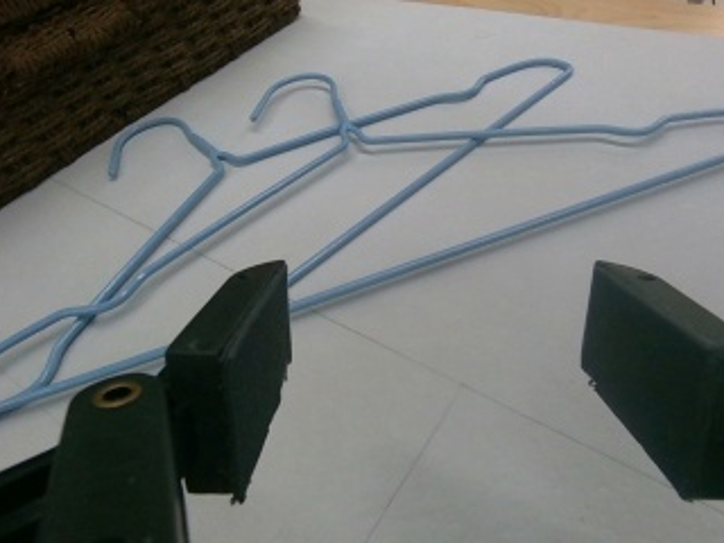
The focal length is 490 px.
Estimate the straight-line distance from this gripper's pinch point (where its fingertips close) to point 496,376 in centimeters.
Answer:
8.1

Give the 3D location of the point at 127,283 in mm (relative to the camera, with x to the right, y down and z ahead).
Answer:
(-113, 6, 246)

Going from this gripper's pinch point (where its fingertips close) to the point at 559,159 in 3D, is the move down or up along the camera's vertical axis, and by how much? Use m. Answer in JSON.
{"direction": "up", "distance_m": 0.065}

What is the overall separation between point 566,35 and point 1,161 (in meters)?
0.369

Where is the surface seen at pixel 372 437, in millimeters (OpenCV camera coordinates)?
(4, 58, 171)

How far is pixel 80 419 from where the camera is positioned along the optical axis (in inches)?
2.51

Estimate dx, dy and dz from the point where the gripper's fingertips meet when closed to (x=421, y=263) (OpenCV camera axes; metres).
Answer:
(0.011, -0.010, 0.106)

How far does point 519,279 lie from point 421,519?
0.336ft

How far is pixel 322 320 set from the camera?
0.209 metres

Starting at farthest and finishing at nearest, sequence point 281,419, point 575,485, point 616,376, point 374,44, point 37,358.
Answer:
1. point 374,44
2. point 37,358
3. point 281,419
4. point 575,485
5. point 616,376

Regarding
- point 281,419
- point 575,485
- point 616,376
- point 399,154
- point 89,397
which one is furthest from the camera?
point 399,154

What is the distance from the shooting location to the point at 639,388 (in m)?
0.082

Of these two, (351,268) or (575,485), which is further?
(351,268)

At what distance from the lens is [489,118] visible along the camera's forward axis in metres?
0.285

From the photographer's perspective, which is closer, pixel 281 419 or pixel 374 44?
pixel 281 419

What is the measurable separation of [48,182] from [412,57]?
0.253 m

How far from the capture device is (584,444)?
156 mm

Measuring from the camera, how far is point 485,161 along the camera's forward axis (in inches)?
10.22

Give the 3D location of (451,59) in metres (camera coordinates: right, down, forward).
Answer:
(0.062, -0.147, 0.337)

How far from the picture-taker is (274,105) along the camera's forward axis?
33.6 cm

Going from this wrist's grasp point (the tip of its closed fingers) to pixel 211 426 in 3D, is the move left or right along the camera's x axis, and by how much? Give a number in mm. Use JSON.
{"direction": "left", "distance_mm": 37}

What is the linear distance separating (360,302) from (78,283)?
146 millimetres

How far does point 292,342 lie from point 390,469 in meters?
0.067

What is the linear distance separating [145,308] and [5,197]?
0.485 ft

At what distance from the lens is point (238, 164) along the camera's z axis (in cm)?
29.6

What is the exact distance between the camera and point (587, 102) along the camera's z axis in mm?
278

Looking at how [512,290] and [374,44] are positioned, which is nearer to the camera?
[512,290]
